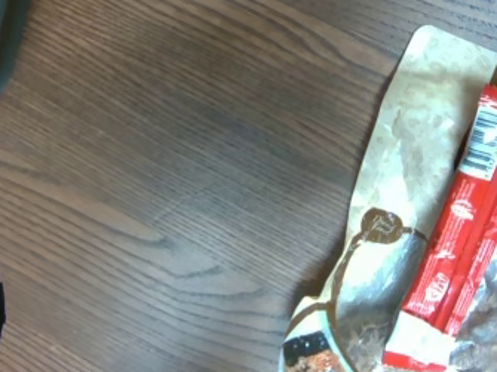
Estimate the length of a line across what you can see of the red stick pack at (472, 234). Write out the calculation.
Physical size: about 2.8 cm
Opposite edges: (439, 221), (496, 245)
Size in the image = sqrt((496 - 439)^2 + (245 - 221)^2) = 62 px
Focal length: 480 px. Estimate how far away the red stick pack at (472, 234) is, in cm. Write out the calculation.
Distance from the camera = focal length * physical size / size in the image = 480 * 2.8 / 62 = 21.7 cm
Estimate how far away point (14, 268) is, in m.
0.34
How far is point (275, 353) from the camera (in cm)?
31.2
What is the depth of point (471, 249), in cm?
23.3
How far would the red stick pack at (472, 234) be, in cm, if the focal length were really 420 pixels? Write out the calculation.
Distance from the camera = focal length * physical size / size in the image = 420 * 2.8 / 62 = 19.0 cm
